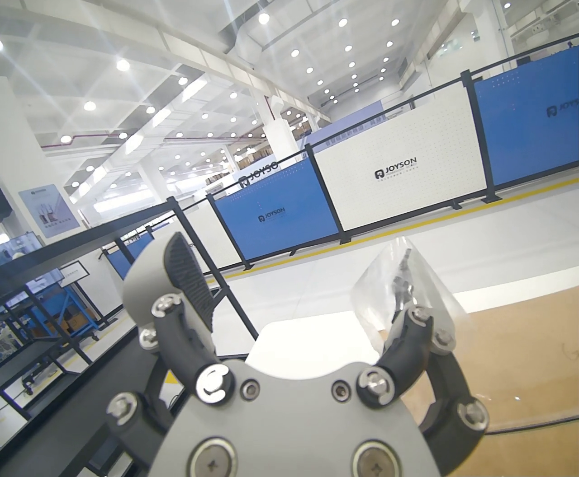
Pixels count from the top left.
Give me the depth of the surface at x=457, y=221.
194.8 centimetres
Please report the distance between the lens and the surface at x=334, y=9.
327.2 centimetres
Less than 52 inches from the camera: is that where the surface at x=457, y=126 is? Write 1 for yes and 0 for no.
0
